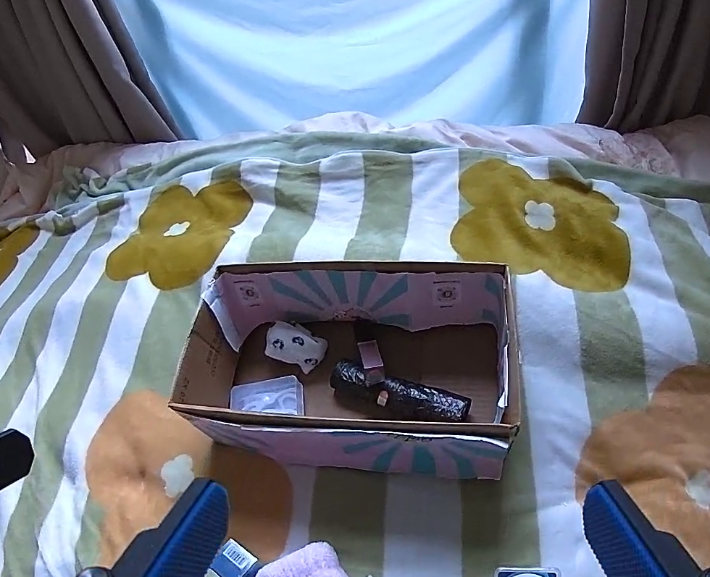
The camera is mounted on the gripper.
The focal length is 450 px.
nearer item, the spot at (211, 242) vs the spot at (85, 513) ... the spot at (85, 513)
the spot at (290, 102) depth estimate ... 980 mm
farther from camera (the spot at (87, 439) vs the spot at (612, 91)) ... the spot at (612, 91)
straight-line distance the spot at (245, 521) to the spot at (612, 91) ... 853 mm
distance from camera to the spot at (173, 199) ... 730 mm
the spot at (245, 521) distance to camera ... 379 mm
